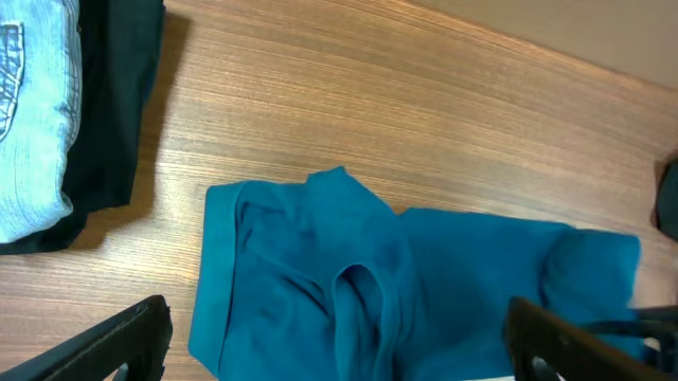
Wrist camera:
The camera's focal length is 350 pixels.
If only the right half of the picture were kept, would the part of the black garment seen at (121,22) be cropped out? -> yes
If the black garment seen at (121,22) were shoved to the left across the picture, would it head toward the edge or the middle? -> the edge
